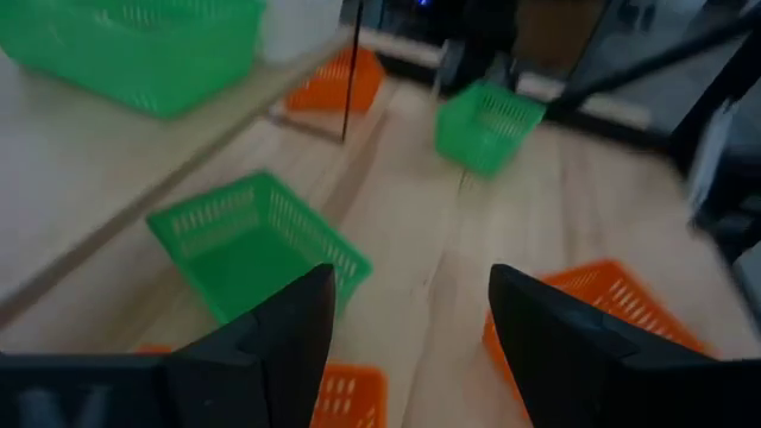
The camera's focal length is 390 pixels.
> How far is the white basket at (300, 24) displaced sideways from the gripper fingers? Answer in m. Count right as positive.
-0.077
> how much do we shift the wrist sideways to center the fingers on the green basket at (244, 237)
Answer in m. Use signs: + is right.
-0.147
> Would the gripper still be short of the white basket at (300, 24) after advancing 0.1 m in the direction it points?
Yes.
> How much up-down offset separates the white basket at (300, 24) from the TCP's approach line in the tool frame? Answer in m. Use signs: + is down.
-0.096
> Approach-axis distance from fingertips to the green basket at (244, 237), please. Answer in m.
0.250
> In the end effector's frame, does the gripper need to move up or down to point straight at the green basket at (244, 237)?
down
